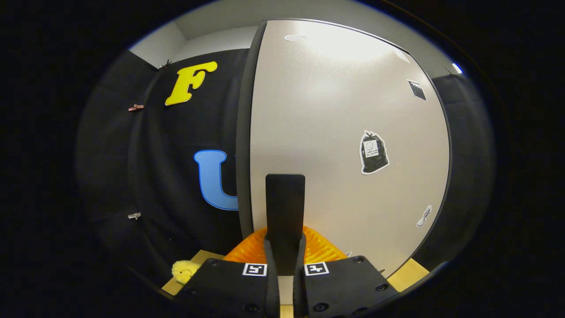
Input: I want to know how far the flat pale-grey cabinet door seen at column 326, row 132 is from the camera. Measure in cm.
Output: 13.9 centimeters.
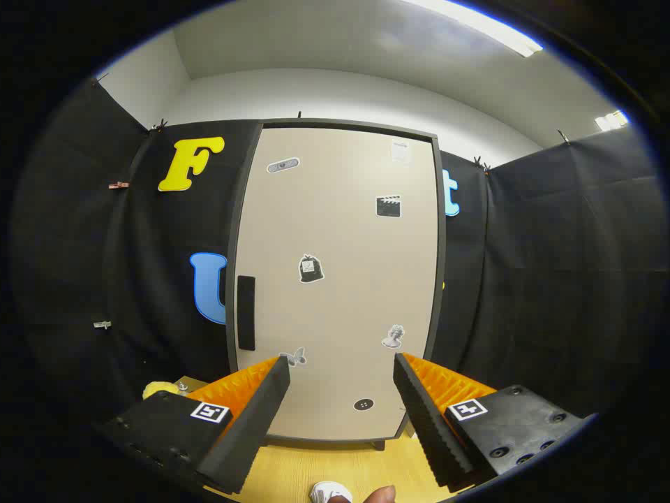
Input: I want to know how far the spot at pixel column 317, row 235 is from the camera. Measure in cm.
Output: 37.7 centimeters.
